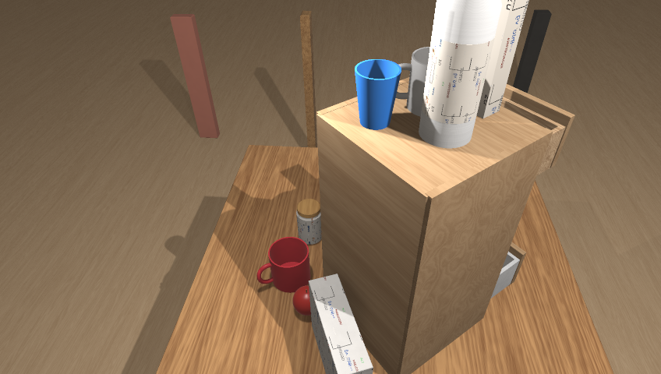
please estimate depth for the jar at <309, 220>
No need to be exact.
1065 mm.
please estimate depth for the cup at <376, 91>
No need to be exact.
604 mm.
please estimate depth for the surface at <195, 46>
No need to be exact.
2251 mm.
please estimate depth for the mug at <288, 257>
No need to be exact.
1068 mm.
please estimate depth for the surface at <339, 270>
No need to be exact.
865 mm.
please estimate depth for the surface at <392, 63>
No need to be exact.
630 mm.
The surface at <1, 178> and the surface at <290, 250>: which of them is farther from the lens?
The surface at <1, 178>.
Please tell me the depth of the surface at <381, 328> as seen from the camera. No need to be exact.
805 mm.
